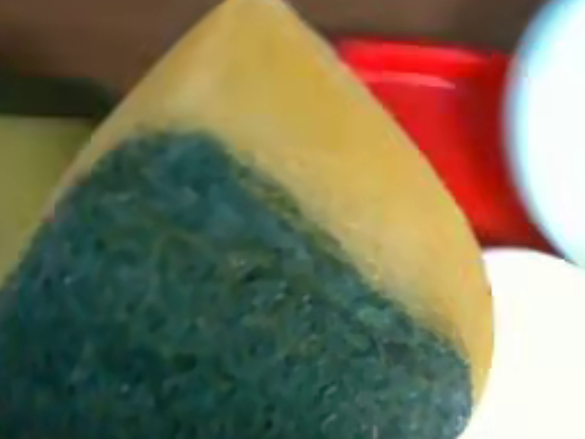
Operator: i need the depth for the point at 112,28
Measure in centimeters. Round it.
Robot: ~37 cm.
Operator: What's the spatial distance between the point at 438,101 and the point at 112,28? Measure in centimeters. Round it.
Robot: ~17 cm.
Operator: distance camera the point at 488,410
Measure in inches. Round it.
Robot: ~15 in.
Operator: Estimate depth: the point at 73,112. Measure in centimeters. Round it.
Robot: ~36 cm.
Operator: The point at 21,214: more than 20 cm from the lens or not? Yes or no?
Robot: Yes.
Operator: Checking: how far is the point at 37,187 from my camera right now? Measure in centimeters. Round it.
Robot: ~35 cm.
